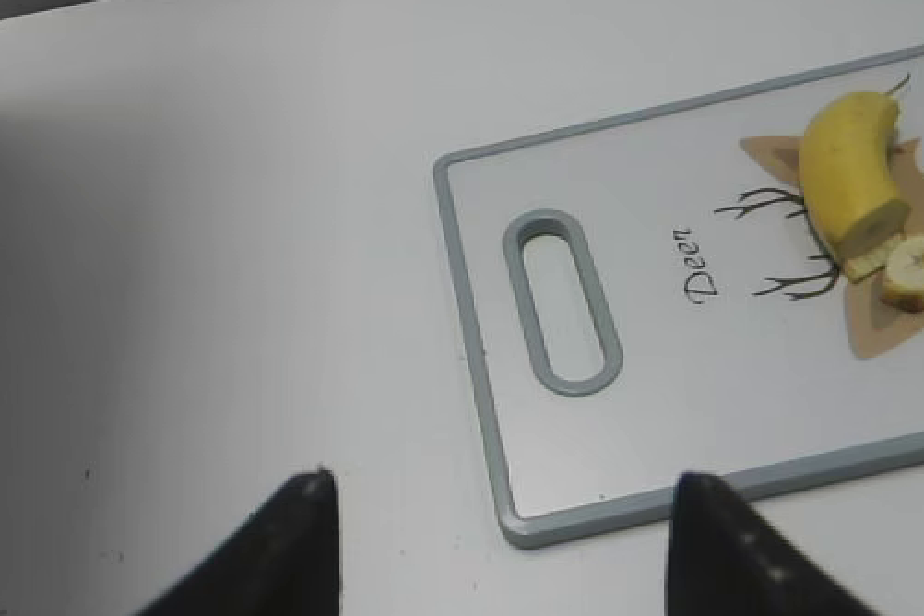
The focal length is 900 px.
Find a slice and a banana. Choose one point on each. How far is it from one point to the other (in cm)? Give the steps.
Slice: pixel (915, 272), depth ~ 37.7 cm
Banana: pixel (860, 174), depth ~ 39.1 cm
Difference in the image plane ~ 4.6 cm
Depth difference = 39.1 - 37.7 = 1.4 cm
Straight-line distance = sqrt(difference in the image plane**2 + depth difference**2) = sqrt(4.6**2 + 1.4**2) = 4.8 cm
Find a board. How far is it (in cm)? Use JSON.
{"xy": [718, 384], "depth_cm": 36.8}
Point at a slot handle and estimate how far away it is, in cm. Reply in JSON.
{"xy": [565, 303], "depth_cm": 40.8}
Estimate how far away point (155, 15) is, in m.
0.599
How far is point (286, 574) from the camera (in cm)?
9.4
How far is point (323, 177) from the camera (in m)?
0.483
